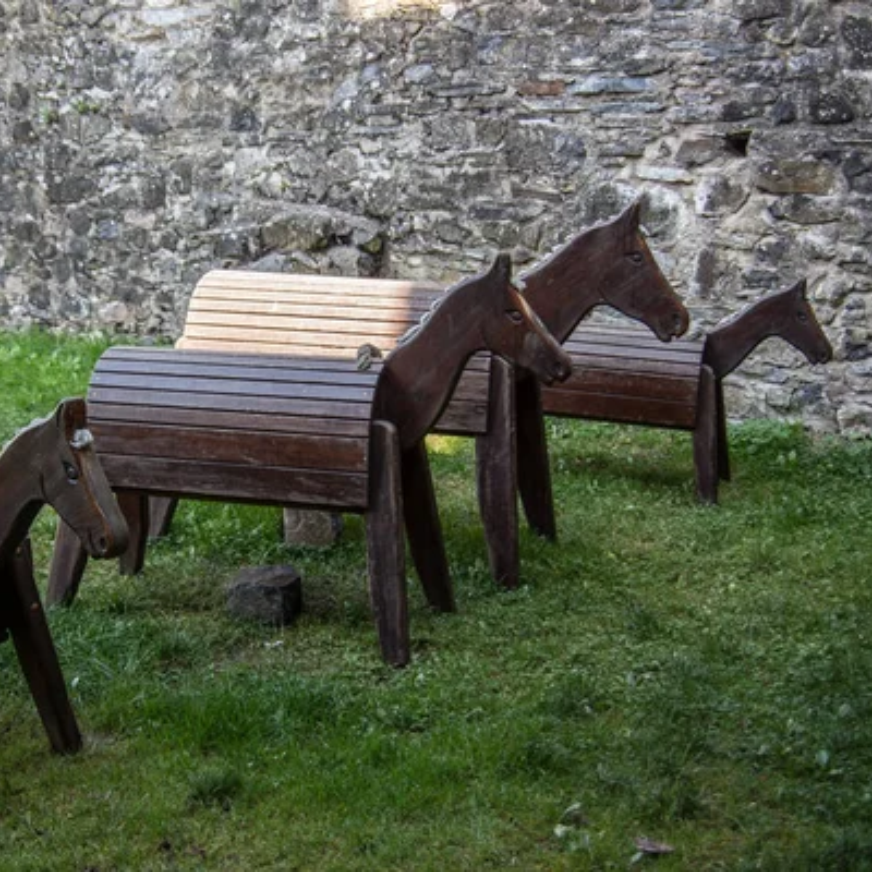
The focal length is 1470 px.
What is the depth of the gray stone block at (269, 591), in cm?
557.8
